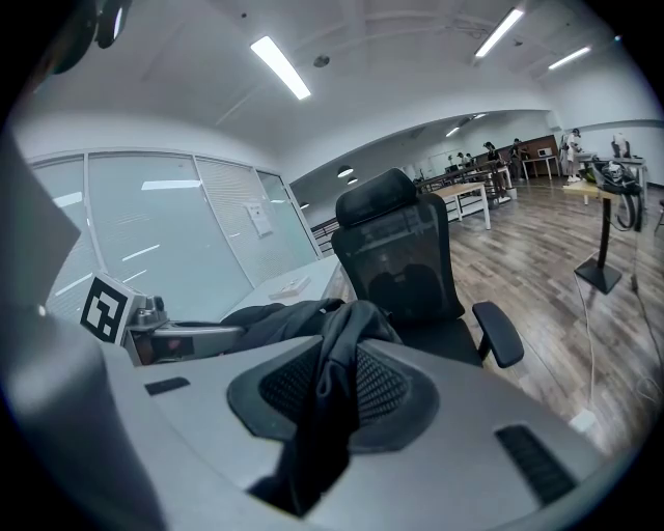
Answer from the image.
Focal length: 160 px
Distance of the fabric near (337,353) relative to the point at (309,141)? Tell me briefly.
It comes to 367 centimeters.
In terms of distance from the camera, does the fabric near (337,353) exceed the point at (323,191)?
No
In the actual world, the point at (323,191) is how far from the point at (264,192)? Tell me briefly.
~225 centimeters
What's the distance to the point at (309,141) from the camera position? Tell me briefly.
It's about 270 centimeters away.
